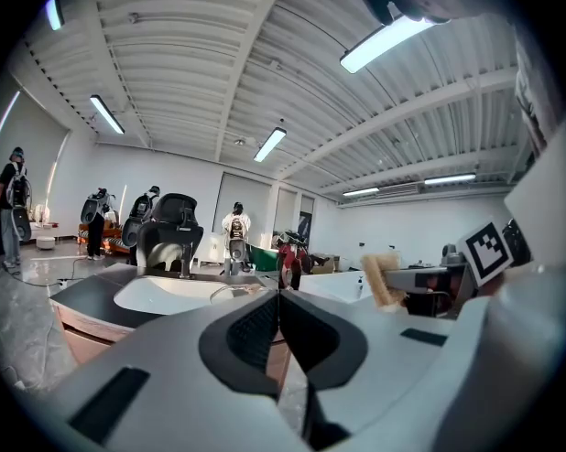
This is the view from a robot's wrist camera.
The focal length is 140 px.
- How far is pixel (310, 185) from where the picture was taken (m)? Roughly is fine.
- 4.6 meters
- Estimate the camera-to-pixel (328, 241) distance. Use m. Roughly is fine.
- 5.1 meters
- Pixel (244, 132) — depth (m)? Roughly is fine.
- 2.4 meters
